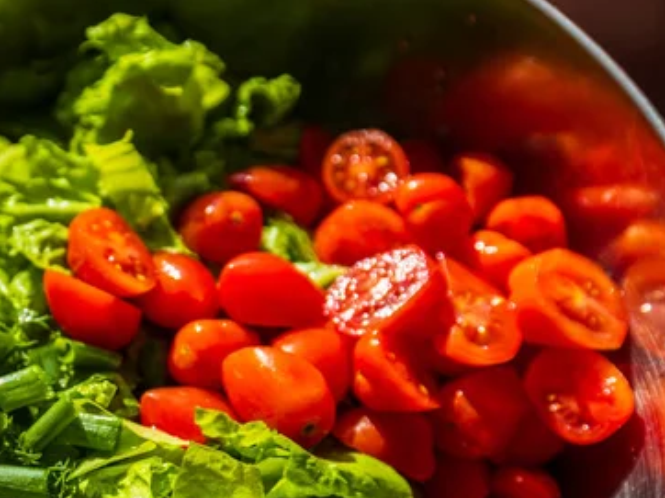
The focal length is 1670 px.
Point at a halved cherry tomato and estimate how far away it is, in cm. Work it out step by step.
Position in the image: (568, 302)
Edge pixels: (511, 272), (627, 333)
Size in the image = sqrt((627 - 511)^2 + (333 - 272)^2) = 131 px
Real size: about 2.8 cm
Depth = focal length * real size / size in the image = 1670 * 2.8 / 131 = 35.7 cm
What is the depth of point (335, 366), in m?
0.357
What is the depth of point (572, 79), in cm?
36.8
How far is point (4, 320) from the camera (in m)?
0.362
